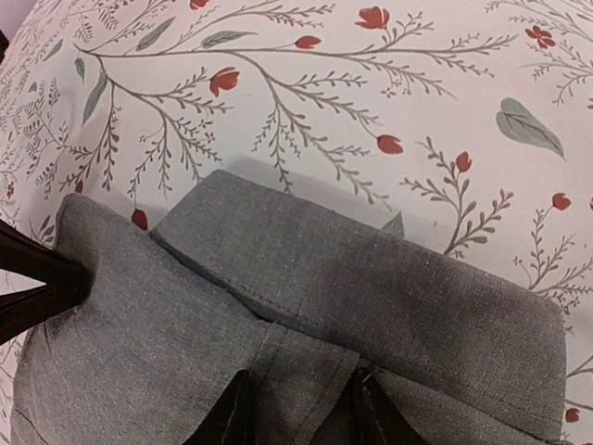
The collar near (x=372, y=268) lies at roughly 9.3 cm from the camera.
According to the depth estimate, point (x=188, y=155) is 13.0 cm from the camera.
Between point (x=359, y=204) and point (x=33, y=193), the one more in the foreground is point (x=359, y=204).
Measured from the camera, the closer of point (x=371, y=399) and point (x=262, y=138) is point (x=371, y=399).
